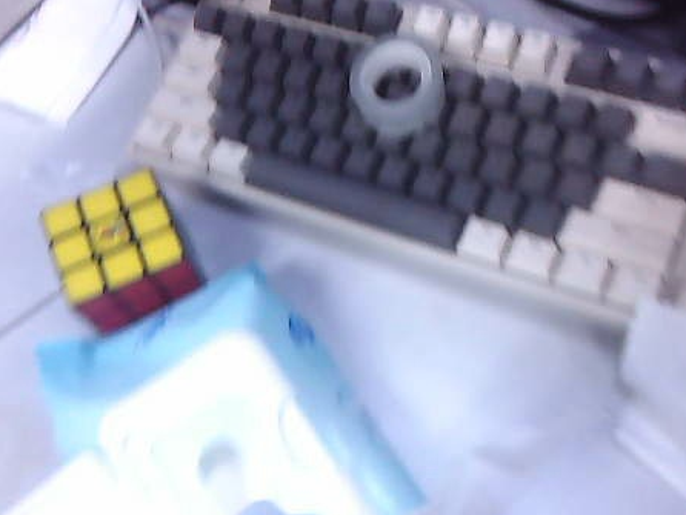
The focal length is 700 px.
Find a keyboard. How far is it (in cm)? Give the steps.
Position in the image: (594, 179)
Opposite edges: (470, 277), (527, 29)
Size in pixels = sqrt((527 - 470)^2 + (277 - 29)^2) = 254 px
True size ≈ 13.1 cm
Depth = focal length * true size / size in pixels = 700 * 13.1 / 254 = 36.1 cm
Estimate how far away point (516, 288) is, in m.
0.337
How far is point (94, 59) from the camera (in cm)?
45.1
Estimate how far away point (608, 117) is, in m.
0.339
